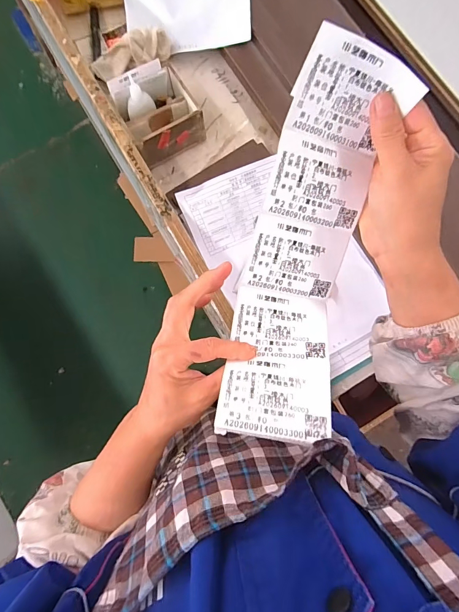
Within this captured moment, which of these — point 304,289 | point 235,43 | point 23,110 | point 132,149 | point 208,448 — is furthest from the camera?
point 23,110

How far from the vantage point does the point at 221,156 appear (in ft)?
1.792

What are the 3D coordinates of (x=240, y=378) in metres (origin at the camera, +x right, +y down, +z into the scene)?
(0.008, 0.056, 0.265)

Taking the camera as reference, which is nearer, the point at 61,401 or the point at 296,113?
the point at 296,113

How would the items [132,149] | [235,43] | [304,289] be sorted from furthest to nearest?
[235,43], [132,149], [304,289]

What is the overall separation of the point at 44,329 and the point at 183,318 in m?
1.330

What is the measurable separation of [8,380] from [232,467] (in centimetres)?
138.5

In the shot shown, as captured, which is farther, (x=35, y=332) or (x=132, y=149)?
(x=35, y=332)

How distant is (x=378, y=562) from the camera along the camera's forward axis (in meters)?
0.184

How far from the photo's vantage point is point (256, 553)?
0.199 metres

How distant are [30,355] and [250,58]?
129.3 cm

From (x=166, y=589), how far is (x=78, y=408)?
1.356 metres

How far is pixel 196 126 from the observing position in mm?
504

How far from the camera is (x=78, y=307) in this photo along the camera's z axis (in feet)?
4.809

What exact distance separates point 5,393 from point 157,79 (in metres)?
1.285

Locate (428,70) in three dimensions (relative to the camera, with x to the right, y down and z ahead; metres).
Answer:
(0.303, -0.359, 0.522)

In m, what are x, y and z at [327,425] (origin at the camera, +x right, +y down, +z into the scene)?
(0.070, 0.086, 0.245)

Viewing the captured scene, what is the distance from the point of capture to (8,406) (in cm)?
129.6

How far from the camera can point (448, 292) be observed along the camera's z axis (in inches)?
10.09

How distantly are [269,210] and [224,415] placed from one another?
16.1cm

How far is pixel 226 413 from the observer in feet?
0.807

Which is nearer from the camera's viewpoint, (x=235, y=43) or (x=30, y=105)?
(x=235, y=43)

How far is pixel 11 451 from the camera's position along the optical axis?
1238 mm
